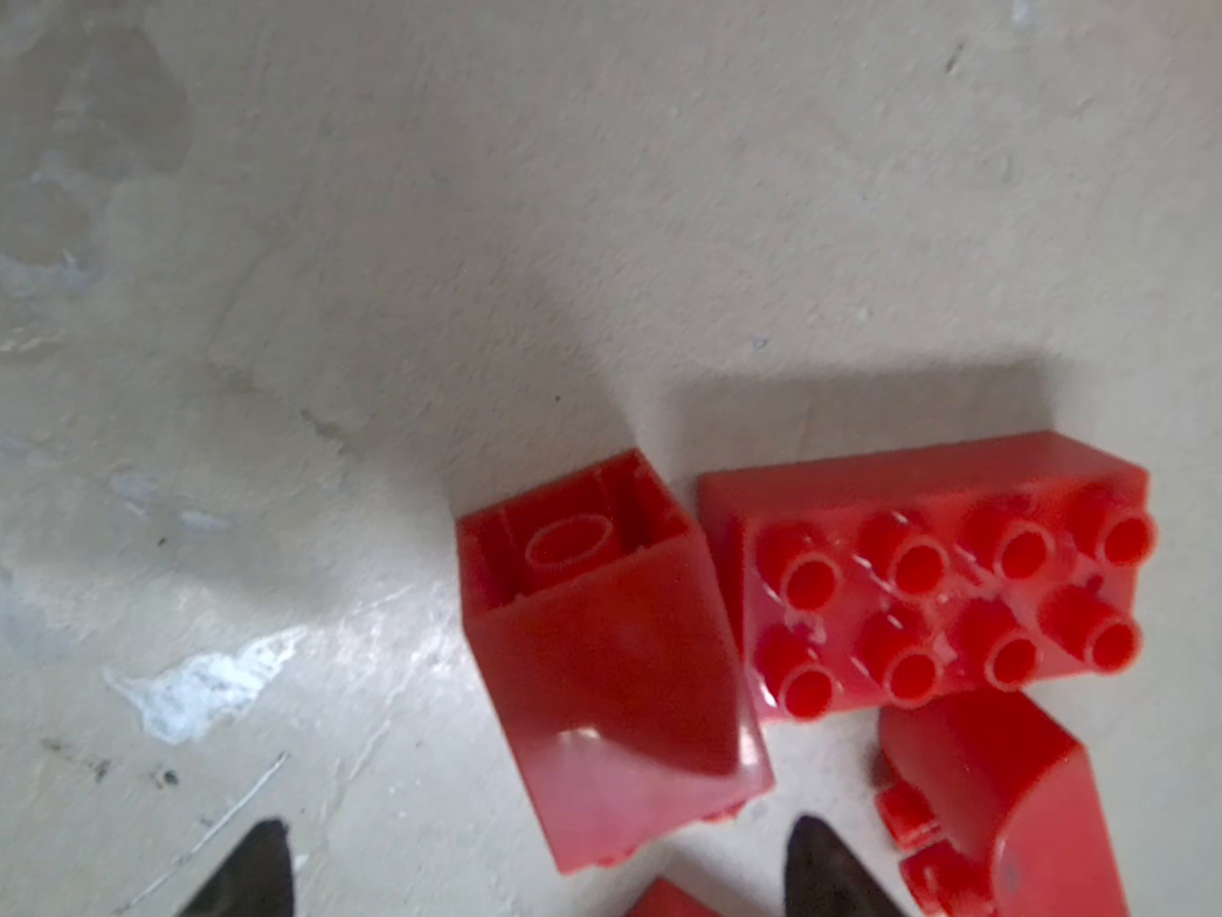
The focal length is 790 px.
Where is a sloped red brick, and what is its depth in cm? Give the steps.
Position in the image: (613, 685)
Edges: (493, 707), (724, 616)
Apparent size = sqrt((724 - 493)^2 + (707 - 616)^2) = 248 px
True size: about 3.1 cm
Distance from the camera = focal length * true size / apparent size = 790 * 3.1 / 248 = 9.9 cm
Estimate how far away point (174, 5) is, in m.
0.103
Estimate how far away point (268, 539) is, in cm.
12.2
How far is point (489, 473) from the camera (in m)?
0.124
